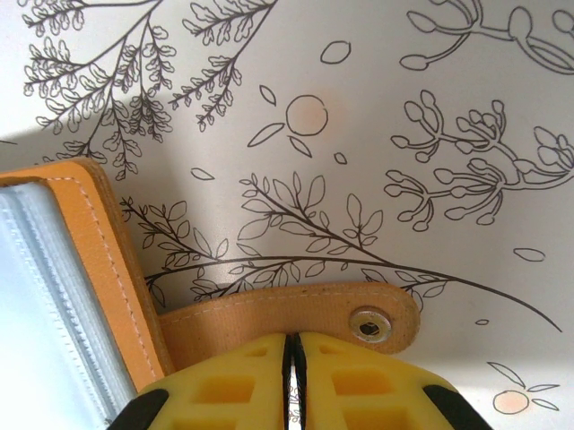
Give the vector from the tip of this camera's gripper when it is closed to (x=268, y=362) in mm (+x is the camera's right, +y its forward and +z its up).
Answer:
(-6, -21, 5)

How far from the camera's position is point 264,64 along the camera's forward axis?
2.90 inches

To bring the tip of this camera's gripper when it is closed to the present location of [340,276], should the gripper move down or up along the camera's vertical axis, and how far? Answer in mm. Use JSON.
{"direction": "up", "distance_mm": 21}

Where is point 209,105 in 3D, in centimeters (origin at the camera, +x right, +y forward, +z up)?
(-1.8, 7.7, 2.4)

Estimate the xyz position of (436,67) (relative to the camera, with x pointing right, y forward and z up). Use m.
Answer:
(0.029, 0.070, 0.030)

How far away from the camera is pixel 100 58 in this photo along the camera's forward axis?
0.254 feet

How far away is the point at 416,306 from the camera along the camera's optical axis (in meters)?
0.09

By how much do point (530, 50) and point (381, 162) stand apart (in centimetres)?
3.5

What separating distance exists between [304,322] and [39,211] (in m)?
0.06

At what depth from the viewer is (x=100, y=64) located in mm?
78

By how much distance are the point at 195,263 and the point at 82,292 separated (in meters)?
0.03

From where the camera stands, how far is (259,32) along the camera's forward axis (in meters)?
0.07

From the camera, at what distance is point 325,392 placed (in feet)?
0.20

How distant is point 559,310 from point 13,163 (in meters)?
0.14

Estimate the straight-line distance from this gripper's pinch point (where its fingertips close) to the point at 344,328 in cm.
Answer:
1.6

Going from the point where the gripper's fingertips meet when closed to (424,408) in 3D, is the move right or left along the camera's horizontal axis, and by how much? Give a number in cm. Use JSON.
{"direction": "right", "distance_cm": 2.1}

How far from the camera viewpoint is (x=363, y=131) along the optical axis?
0.07 meters

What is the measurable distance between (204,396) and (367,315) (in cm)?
4.1

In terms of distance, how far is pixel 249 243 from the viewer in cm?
8.6

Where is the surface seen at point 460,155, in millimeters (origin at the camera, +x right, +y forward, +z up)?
(36, 74, 13)

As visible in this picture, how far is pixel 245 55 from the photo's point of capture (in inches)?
2.89
